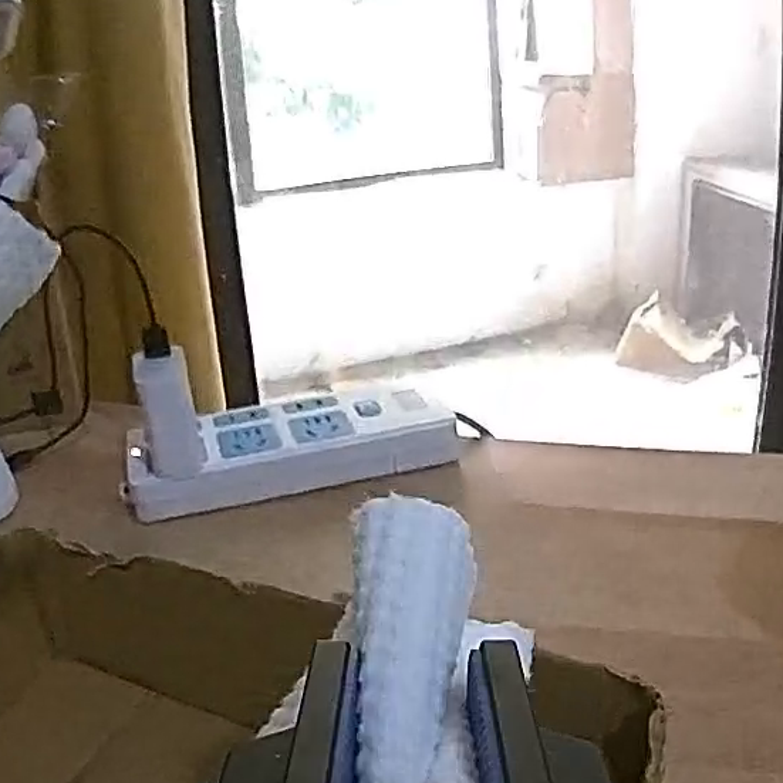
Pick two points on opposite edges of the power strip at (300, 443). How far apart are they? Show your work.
Real span ≈ 19.0 cm
Edges: (124, 479), (453, 413)
Span in the image = √((453 − 124)² + (479 − 413)²) = 336 px
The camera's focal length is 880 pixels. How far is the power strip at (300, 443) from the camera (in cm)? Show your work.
Depth = focal length × real span ÷ span in the image = 880 × 19.0 ÷ 336 = 49.8 cm
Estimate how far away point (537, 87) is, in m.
2.242
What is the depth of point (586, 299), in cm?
259.9
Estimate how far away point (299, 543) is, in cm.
44.6
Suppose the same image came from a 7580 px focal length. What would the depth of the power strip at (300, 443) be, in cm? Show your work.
Depth = focal length × real span ÷ span in the image = 7580 × 19.0 ÷ 336 = 428.6 cm
